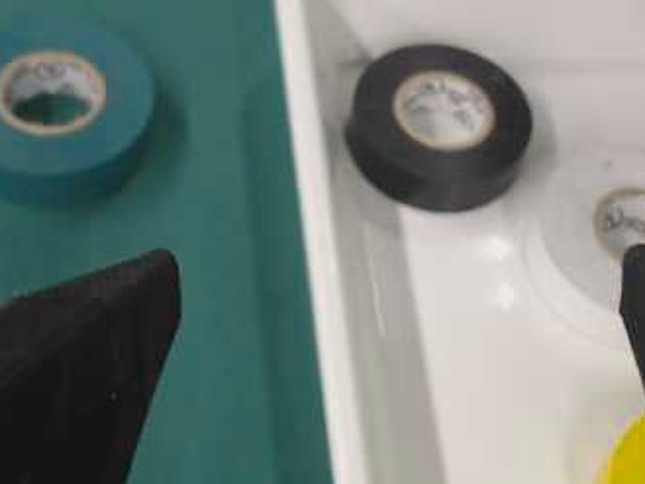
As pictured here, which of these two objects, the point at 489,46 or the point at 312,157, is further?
the point at 489,46

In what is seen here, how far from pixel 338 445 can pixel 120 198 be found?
0.445 feet

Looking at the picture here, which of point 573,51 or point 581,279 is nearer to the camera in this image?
point 581,279

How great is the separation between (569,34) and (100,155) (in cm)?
19.2

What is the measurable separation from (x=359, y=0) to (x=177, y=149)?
3.50 inches

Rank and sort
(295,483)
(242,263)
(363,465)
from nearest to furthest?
(363,465) → (295,483) → (242,263)

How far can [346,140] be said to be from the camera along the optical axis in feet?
1.52

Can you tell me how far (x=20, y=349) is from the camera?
114mm

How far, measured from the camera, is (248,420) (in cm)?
40.3

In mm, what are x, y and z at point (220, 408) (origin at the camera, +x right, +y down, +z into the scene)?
(-32, 52, 404)

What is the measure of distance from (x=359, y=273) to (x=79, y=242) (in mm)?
94

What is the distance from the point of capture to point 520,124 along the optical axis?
18.14 inches

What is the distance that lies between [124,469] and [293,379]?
27.4 cm

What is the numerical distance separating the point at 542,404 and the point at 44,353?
1.049 feet

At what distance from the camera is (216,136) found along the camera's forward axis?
1.525ft

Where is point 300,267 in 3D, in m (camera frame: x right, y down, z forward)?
(-0.007, 0.009, 0.437)

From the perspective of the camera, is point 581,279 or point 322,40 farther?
point 322,40

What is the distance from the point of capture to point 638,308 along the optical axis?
0.14 metres

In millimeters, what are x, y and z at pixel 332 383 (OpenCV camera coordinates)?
(3, 41, 367)

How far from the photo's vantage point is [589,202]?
0.44 meters

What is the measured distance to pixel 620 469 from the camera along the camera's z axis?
38.4cm

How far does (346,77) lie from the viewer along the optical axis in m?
0.48

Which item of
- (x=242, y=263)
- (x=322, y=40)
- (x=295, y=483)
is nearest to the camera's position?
(x=295, y=483)
